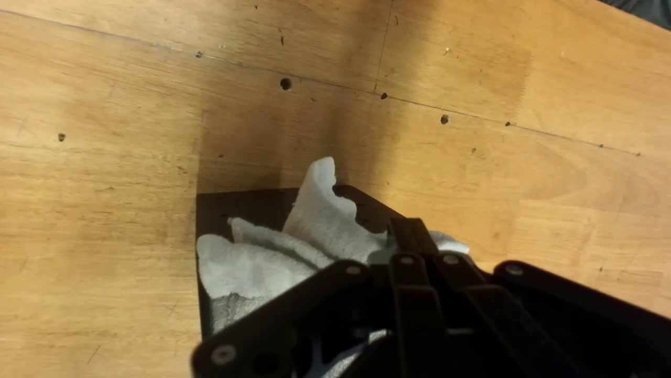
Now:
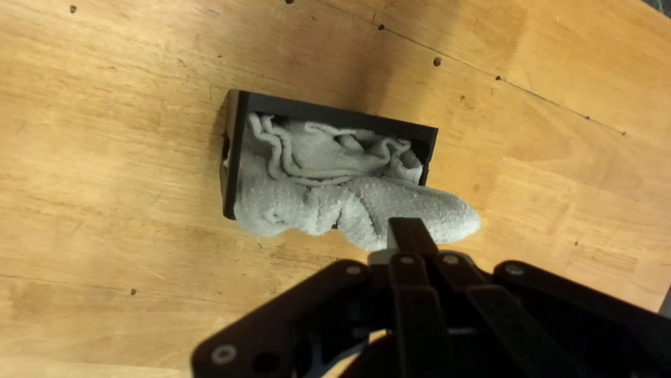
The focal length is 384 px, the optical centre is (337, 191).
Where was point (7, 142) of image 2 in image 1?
[9, 284]
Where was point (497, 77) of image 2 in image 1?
[506, 124]
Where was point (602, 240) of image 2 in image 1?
[626, 261]
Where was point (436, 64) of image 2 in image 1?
[443, 122]
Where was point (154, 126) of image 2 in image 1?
[161, 238]
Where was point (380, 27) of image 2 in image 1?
[383, 96]
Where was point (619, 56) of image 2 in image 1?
[627, 79]
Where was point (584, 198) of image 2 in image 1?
[604, 224]
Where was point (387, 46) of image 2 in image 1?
[391, 114]
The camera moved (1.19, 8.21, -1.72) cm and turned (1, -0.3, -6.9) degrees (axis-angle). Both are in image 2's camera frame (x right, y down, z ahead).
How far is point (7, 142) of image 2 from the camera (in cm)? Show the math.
In image 1: (9, 284)
Lens distortion: small
Corrected for the turn = (9, 284) rotated by (-1, 0.3, 6.9) degrees = (2, 251)
Disparity in y = 251 − 142 = 109 px
Pixels from centre = 251 − 191 = 60 px
Depth = (focal length × move down − pixels from centre × move ahead) ÷ disparity = (384 × 8.21 − 60 × (-1.72)) ÷ 109 = (3152.64 − (-103.2)) ÷ 109 = 3255.84 ÷ 109 = 29.9 cm
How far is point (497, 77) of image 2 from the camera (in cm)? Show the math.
In image 1: (506, 124)
Lens distortion: small
Corrected for the turn = (506, 124) rotated by (-1, 0.3, 6.9) degrees = (514, 152)
Disparity in y = 152 − 77 = 75 px
Pixels from centre = 152 − 191 = -39 px
Depth = (focal length × move down − pixels from centre × move ahead) ÷ disparity = (384 × 8.21 − (-39) × (-1.72)) ÷ 75 = (3152.64 − 67.08) ÷ 75 = 3085.56 ÷ 75 = 41.1 cm
